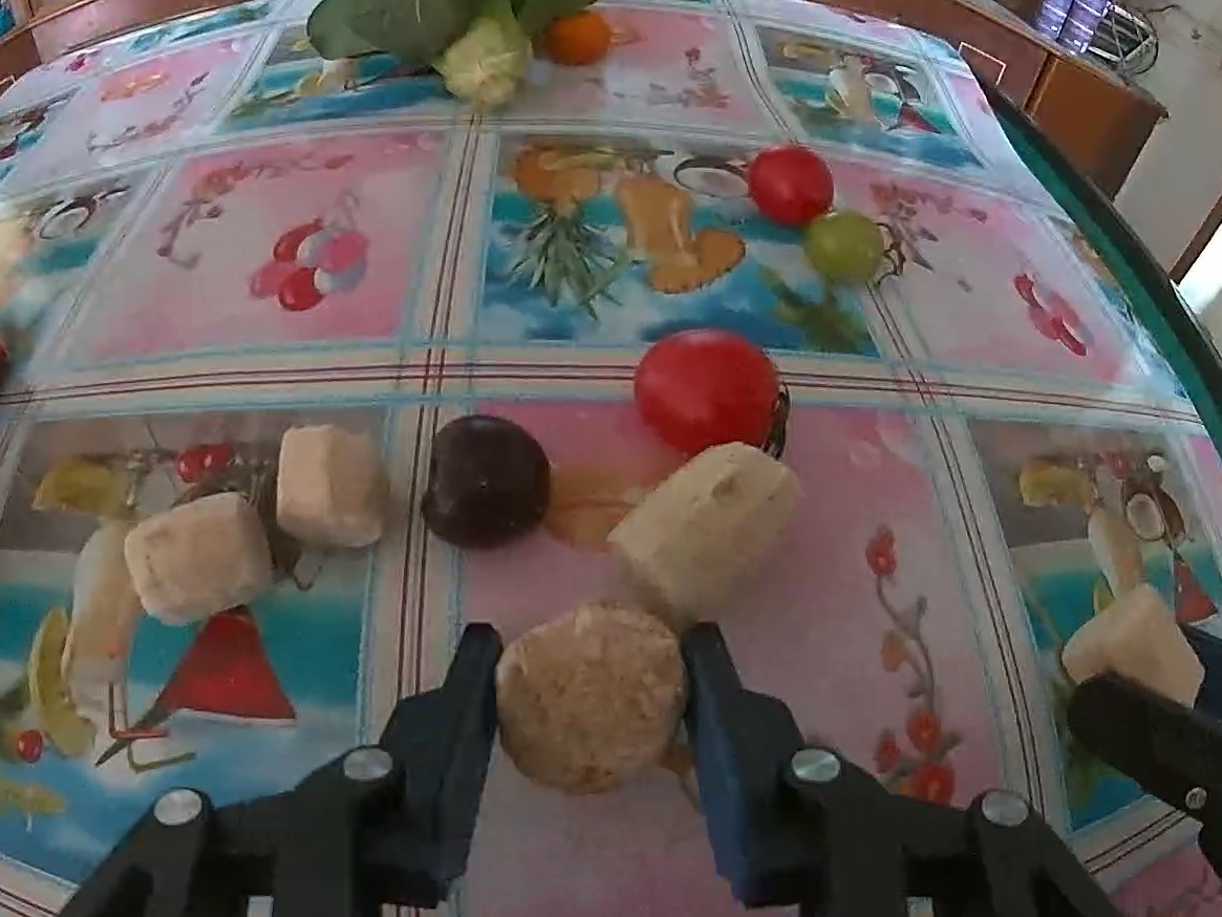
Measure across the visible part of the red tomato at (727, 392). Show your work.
Actual span ≈ 3.5 cm
Edges: (635, 392), (786, 392)
Span in the image = 786 − 635 = 151 px
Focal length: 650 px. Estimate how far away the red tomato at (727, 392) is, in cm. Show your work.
Depth = focal length × actual span / span in the image = 650 × 3.5 / 151 = 15.1 cm
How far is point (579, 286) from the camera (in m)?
0.19
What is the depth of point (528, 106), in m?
0.25
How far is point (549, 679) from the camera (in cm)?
9.9
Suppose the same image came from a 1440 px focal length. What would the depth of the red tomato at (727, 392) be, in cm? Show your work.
Depth = focal length × actual span / span in the image = 1440 × 3.5 / 151 = 33.4 cm
